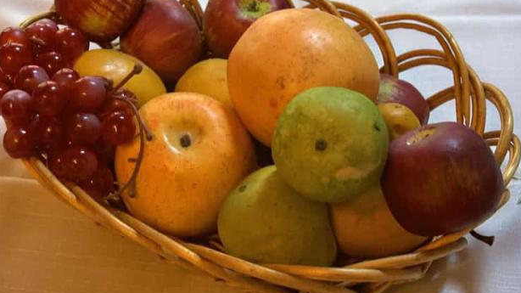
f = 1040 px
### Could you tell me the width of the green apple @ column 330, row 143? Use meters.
It measures about 0.069 meters.

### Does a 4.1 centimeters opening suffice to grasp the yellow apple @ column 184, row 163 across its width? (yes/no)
No

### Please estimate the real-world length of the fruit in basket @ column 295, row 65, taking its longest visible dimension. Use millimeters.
Probably 90 millimeters.

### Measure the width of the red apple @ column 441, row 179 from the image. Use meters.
Approximately 0.069 meters.

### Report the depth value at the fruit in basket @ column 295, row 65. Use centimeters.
Roughly 65.8 centimeters.

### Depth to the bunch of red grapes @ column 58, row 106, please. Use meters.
0.665 meters or so.

